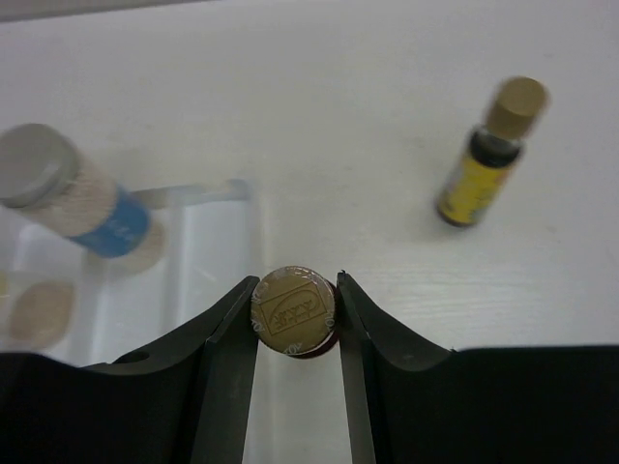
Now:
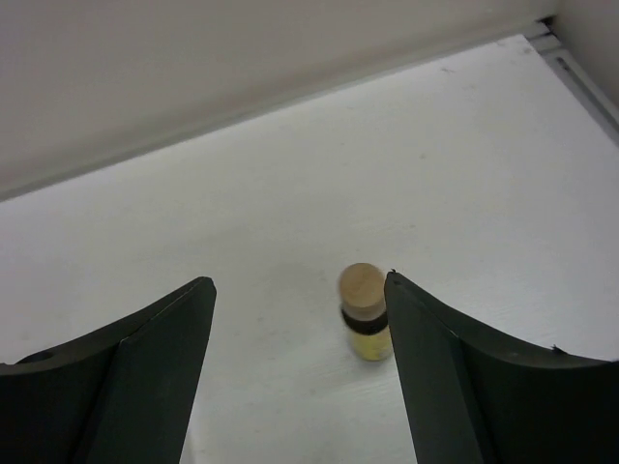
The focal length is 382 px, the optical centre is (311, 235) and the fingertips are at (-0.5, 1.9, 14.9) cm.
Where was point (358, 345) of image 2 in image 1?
[459, 192]
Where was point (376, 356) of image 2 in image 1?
[468, 215]
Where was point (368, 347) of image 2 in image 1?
[472, 194]
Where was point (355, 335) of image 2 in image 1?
[468, 172]
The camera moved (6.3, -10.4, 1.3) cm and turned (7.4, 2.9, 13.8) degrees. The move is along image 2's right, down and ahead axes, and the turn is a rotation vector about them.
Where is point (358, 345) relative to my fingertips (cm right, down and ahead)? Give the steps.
Same point in image 1: (459, 192)
Lens distortion: small
With the camera's turn undone = (459, 192) rotated by (-7.4, -2.9, -13.8) degrees = (428, 211)
Parallax in y = 211 - 345 = -134 px
Pixels from centre = 211 - 235 = -24 px
Depth = (focal length * move down - pixels from centre * move ahead) / parallax = (382 * (-10.4) - (-24) * 1.3) / (-134) = (-3972.8 - (-31.2)) / (-134) = -3941.6 / (-134) = 29.4 cm
Right of the camera = (x - centre x) * depth / focal length = (358 - 311) * 29.4 / 382 = 3.6 cm
Down from the camera = (y - centre y) * depth / focal length = (345 - 235) * 29.4 / 382 = 8.5 cm
From the fingertips = (right, down, depth) - fingertips = (3.6, 8.5, 29.4) - (-0.5, 1.9, 14.9) = (4.1, 6.6, 14.5) cm
Between the fingers? no
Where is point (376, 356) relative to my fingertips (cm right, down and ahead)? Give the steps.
Same point in image 1: (468, 215)
Lens distortion: small
With the camera's turn undone = (468, 215) rotated by (-7.4, -2.9, -13.8) degrees = (442, 230)
Parallax in y = 230 - 356 = -126 px
Pixels from centre = 230 - 235 = -5 px
Depth = (focal length * move down - pixels from centre * move ahead) / parallax = (382 * (-10.4) - (-5) * 1.3) / (-126) = (-3972.8 - (-6.5)) / (-126) = -3966.3 / (-126) = 31.5 cm
Right of the camera = (x - centre x) * depth / focal length = (376 - 311) * 31.5 / 382 = 5.4 cm
Down from the camera = (y - centre y) * depth / focal length = (356 - 235) * 31.5 / 382 = 10.0 cm
From the fingertips = (right, down, depth) - fingertips = (5.4, 10.0, 31.5) - (-0.5, 1.9, 14.9) = (5.9, 8.1, 16.6) cm
Between the fingers? no
